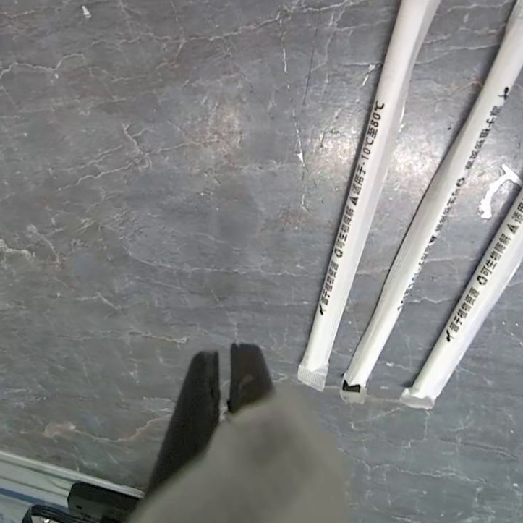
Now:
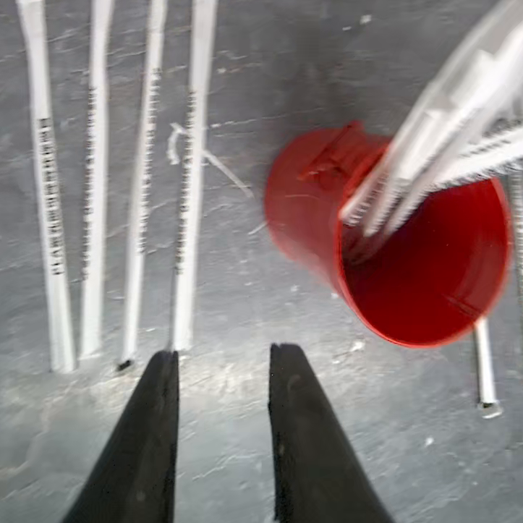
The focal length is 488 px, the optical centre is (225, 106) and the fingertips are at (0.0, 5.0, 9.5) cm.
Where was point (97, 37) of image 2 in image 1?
[409, 19]
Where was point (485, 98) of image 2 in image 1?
out of view
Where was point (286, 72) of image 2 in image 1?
out of view
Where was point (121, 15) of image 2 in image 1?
out of view
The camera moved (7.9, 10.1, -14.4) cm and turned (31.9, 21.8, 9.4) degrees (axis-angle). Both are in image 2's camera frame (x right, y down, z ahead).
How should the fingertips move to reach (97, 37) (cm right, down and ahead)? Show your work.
In image 1: (409, 19)
Lens distortion: small
Corrected for the turn = (409, 19) rotated by (-31.9, -21.8, -9.4) degrees = (222, 286)
Parallax in y = 286 - 37 = 249 px
Pixels from centre = 286 - 106 = 180 px
Depth = (focal length * move down - pixels from centre * move ahead) / parallax = (488 * 10.1 - 180 * (-14.4)) / 249 = (4928.8 - (-2592)) / 249 = 7520.8 / 249 = 30.2 cm
Right of the camera ≈ -8.0 cm
Down from the camera ≈ -4.0 cm
From the fingertips = (right, down, depth) - fingertips = (-8.0, -4.0, 30.2) - (0.0, 5.0, 9.5) = (-8.0, -9.0, 20.7) cm
Between the fingers? no
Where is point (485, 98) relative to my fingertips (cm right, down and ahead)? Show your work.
In image 1: out of view, so can't triangulate
Depth ≈ 18.1 cm
Right of the camera = (x - centre x) * depth / focal length = (485 - 225) * 18.1 / 488 = 9.6 cm
Down from the camera = (y - centre y) * depth / focal length = (98 - 106) * 18.1 / 488 = -0.3 cm
From the fingertips = (right, down, depth) - fingertips = (9.6, -0.3, 18.1) - (0.0, 5.0, 9.5) = (9.6, -5.3, 8.6) cm
Between the fingers? no
